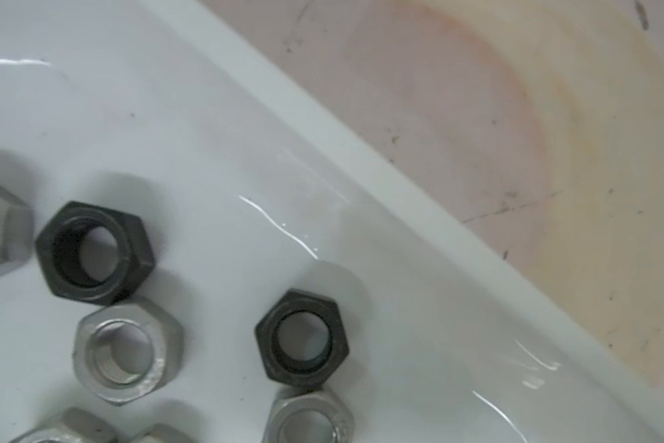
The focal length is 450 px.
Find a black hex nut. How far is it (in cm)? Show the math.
Location: (287, 370)
Edge pixels: (269, 377), (335, 302)
Span in pixels = √((335 - 269)² + (377 - 302)²) = 100 px
True span ≈ 2.6 cm
Depth = focal length × true span / span in pixels = 450 × 2.6 / 100 = 11.7 cm
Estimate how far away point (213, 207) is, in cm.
12.8
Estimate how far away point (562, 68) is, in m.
0.142
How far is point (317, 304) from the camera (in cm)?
12.1
